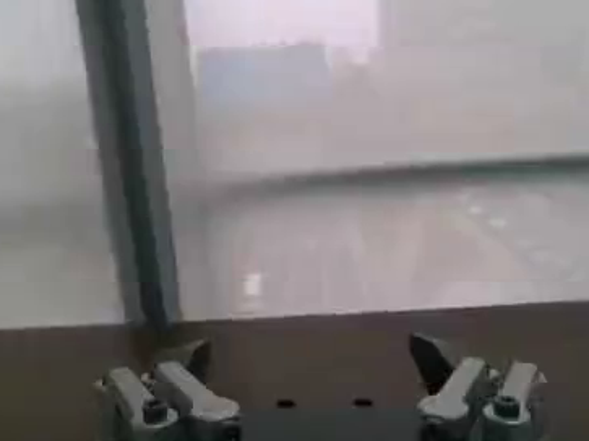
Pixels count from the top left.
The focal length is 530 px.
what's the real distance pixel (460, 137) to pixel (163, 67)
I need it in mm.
463 millimetres.
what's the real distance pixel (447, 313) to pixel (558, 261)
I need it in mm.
311 millimetres.
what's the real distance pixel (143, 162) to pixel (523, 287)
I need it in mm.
645 millimetres.
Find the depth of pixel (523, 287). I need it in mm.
866 millimetres.
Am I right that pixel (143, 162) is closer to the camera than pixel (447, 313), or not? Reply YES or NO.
NO.
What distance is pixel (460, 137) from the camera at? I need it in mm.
808 millimetres.
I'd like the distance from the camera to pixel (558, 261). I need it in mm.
855 millimetres.
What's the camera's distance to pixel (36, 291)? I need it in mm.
870 millimetres.
